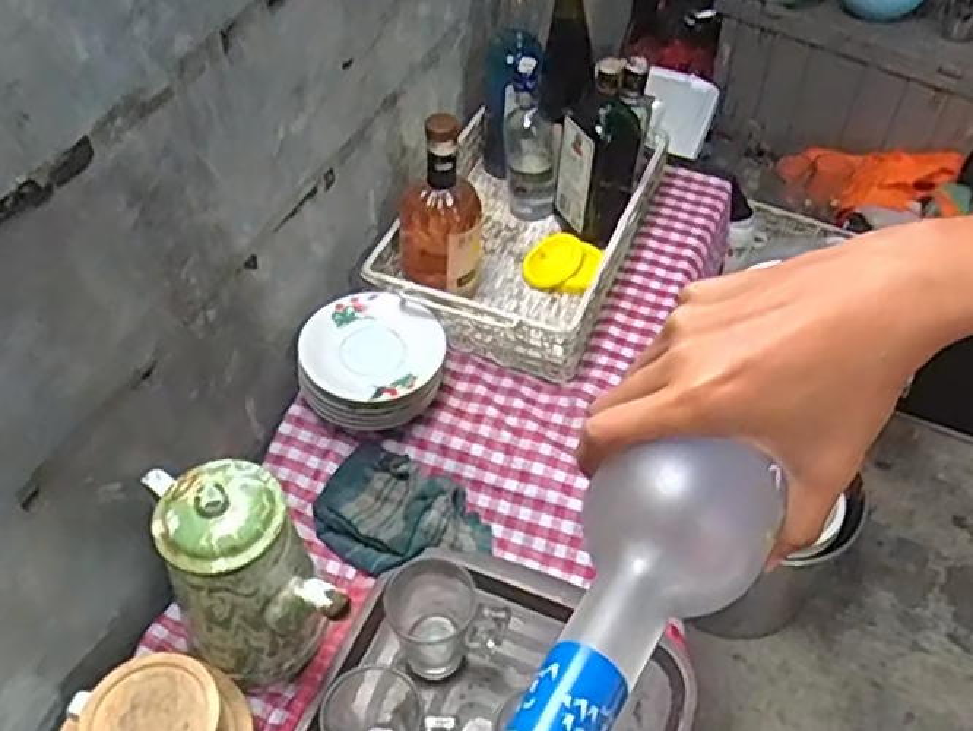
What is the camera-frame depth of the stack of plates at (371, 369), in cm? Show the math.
Edge pixels: (296, 353), (446, 353)
True size across the view ≈ 16.2 cm
Apparent size = 446 - 296 = 150 px
Focal length ≈ 830 px
Depth = focal length * true size / apparent size = 830 * 16.2 / 150 = 89.6 cm
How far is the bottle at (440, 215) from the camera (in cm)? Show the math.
Edge pixels: (445, 112), (440, 290)
True size across the view ≈ 20.2 cm
Apparent size = sqrt((445 - 440)^2 + (290 - 112)^2) = 178 px
Depth = focal length * true size / apparent size = 830 * 20.2 / 178 = 94.2 cm
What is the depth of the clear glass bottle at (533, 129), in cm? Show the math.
Edge pixels: (525, 56), (534, 221)
True size across the view ≈ 21.0 cm
Apparent size = sqrt((534 - 525)^2 + (221 - 56)^2) = 165 px
Depth = focal length * true size / apparent size = 830 * 21.0 / 165 = 105.6 cm
